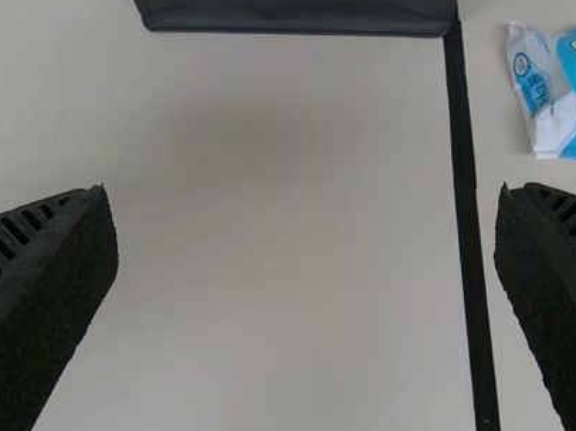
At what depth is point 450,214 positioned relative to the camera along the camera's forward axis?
0.45 metres

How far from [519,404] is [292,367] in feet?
0.54

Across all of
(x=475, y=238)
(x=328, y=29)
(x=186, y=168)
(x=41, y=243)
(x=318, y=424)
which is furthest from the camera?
(x=328, y=29)

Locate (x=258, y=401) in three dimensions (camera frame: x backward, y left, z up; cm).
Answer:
(-41.3, 1.9, -13.2)

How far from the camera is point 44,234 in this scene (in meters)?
0.10

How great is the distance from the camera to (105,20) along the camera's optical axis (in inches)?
21.37

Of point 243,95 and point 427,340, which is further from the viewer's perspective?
point 243,95

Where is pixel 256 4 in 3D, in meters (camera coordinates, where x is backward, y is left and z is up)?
(-0.501, 0.029, 0.193)

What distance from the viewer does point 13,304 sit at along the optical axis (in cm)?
8.4

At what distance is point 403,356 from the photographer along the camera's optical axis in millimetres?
415

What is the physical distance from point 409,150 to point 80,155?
28.2cm

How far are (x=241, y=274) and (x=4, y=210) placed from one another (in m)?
0.21

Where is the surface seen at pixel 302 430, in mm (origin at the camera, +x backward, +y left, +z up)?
(-404, -12, -150)

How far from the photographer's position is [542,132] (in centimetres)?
42.9

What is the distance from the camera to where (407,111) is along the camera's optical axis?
48.5cm

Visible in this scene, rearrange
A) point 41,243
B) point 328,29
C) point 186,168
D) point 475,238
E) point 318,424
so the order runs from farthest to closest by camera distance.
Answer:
1. point 328,29
2. point 186,168
3. point 475,238
4. point 318,424
5. point 41,243

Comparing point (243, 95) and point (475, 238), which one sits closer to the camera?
point (475, 238)

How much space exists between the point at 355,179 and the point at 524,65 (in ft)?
0.59

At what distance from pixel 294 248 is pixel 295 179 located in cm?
6.0

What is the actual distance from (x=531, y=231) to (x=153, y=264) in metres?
0.39

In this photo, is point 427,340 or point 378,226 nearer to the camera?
point 427,340

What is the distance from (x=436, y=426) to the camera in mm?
398

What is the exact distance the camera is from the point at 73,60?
0.53 meters
